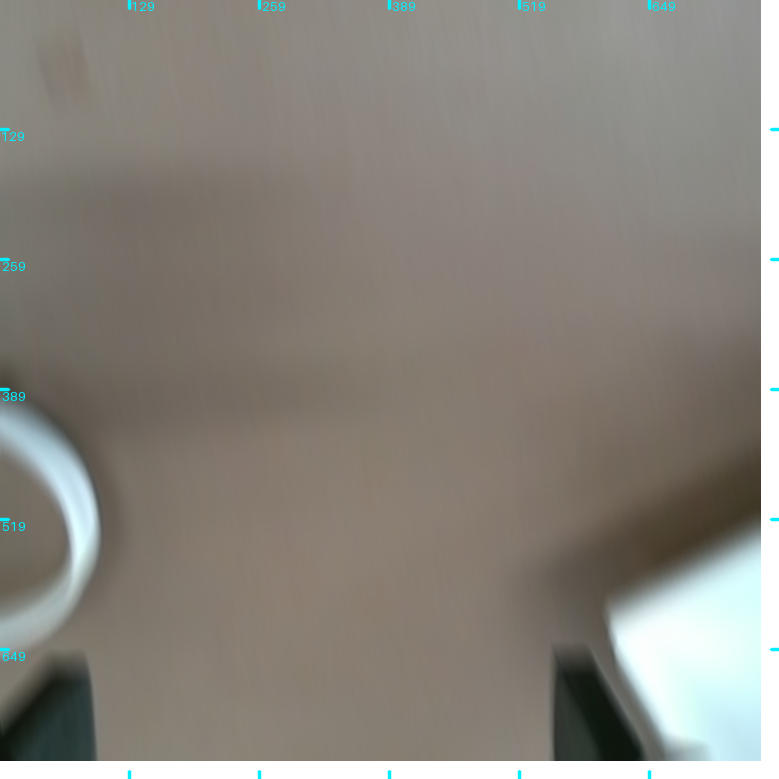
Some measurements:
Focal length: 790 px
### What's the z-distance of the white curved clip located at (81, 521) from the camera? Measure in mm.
458 mm.

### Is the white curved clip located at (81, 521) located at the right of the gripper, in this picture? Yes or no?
No.

